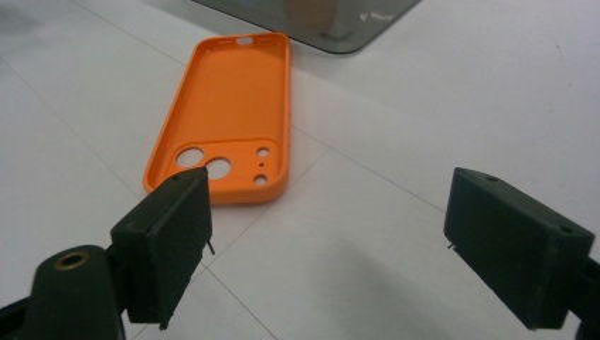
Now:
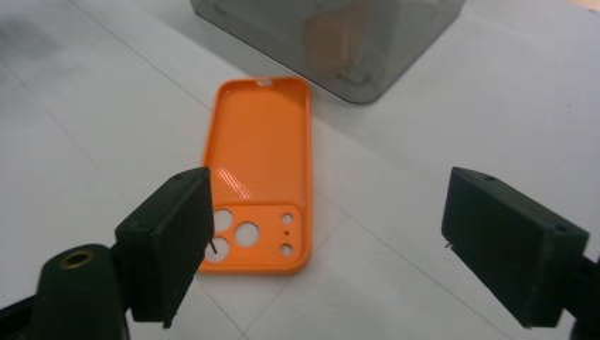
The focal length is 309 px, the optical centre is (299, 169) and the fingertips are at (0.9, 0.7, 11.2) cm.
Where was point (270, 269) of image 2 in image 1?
[242, 196]
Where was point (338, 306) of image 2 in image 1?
[320, 234]
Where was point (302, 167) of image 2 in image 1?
[281, 108]
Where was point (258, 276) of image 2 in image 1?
[229, 208]
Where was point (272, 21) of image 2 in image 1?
out of view
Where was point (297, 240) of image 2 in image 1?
[273, 169]
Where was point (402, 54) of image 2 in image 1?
[386, 11]
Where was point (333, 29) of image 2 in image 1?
out of view
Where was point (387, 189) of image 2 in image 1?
[372, 124]
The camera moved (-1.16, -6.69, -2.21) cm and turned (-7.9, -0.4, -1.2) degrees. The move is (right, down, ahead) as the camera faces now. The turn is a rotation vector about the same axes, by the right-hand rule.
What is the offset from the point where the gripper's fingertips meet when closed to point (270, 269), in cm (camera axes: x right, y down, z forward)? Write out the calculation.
In image 1: (242, 196)
Lens distortion: small
Without the rotation = (242, 196) rotated by (7.9, 0.4, 1.2) degrees = (244, 152)
Parallax in y = 152 − 269 = -117 px
Pixels from centre = 152 − 169 = -17 px
Depth = (focal length × move down − pixels from centre × move ahead) / parallax = (309 × (-6.69) − (-17) × (-2.21)) / (-117) = (-2067.21 − 37.57) / (-117) = -2104.78 / (-117) = 18.0 cm
Right of the camera = (x − centre x) × depth / focal length = (270 − 299) × 18.0 / 309 = -1.7 cm
Down from the camera = (y − centre y) × depth / focal length = (269 − 169) × 18.0 / 309 = 5.8 cm
Offset = (right, down, depth) − fingertips = (-1.7, 5.8, 18.0) − (0.9, 0.7, 11.2) = (-2.6, 5.1, 6.8) cm
Between the fingers? no
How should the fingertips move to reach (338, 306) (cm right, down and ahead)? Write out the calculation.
In image 1: (320, 234)
Lens distortion: small
Without the rotation = (320, 234) rotated by (7.9, 0.4, 1.2) degrees = (321, 191)
Parallax in y = 191 − 306 = -115 px
Pixels from centre = 191 − 169 = 22 px
Depth = (focal length × move down − pixels from centre × move ahead) / parallax = (309 × (-6.69) − 22 × (-2.21)) / (-115) = (-2067.21 − (-48.62)) / (-115) = -2018.59 / (-115) = 17.6 cm
Right of the camera = (x − centre x) × depth / focal length = (338 − 299) × 17.6 / 309 = 2.2 cm
Down from the camera = (y − centre y) × depth / focal length = (306 − 169) × 17.6 / 309 = 7.8 cm
Offset = (right, down, depth) − fingertips = (2.2, 7.8, 17.6) − (0.9, 0.7, 11.2) = (1.3, 7.1, 6.4) cm
Between the fingers? no
